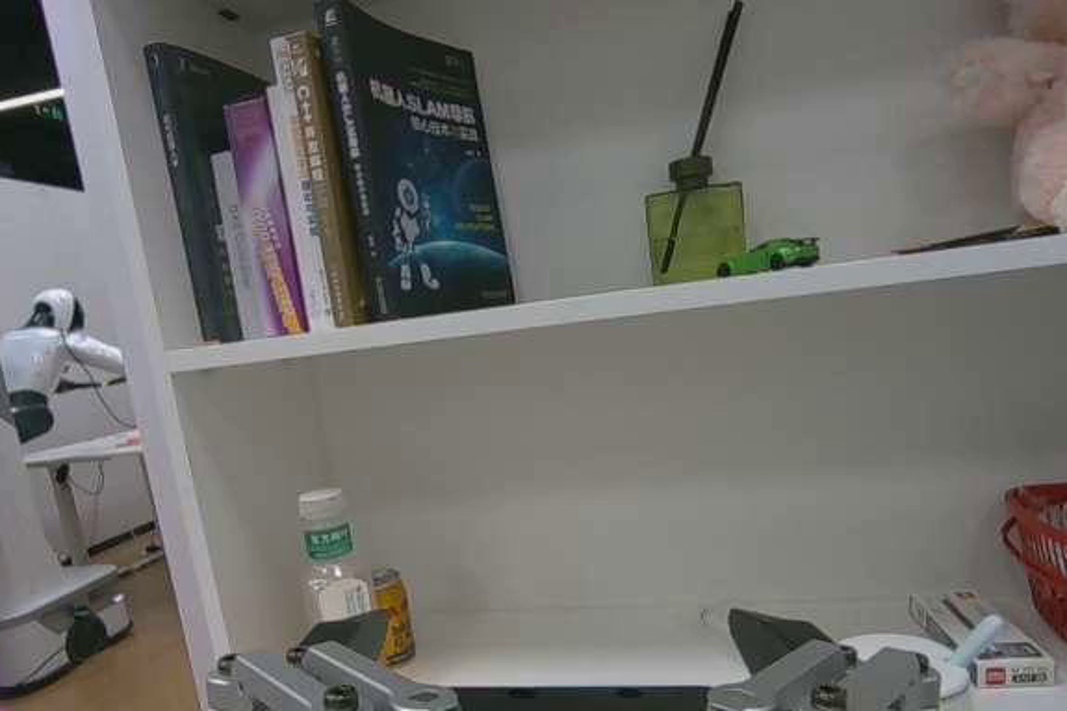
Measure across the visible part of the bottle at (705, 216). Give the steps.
Real size ≈ 8.6 cm
Opposite edges: (648, 223), (743, 213)
Size in pixels = √((743 − 648)² + (223 − 213)²) = 96 px
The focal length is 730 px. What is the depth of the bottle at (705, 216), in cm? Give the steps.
Depth = focal length × real size ÷ size in pixels = 730 × 8.6 ÷ 96 = 65.4 cm
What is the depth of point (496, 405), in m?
0.810
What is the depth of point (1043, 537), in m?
0.598
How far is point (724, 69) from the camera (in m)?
0.689
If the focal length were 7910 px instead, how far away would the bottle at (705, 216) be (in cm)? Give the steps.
Depth = focal length × real size ÷ size in pixels = 7910 × 8.6 ÷ 96 = 708.6 cm
